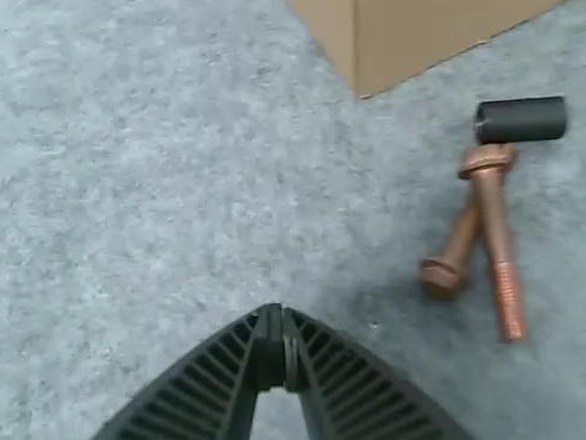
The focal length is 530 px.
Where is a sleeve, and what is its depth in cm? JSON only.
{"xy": [520, 119], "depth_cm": 22.2}
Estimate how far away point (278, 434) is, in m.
0.20
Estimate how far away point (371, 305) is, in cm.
21.3
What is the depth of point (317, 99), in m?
0.25
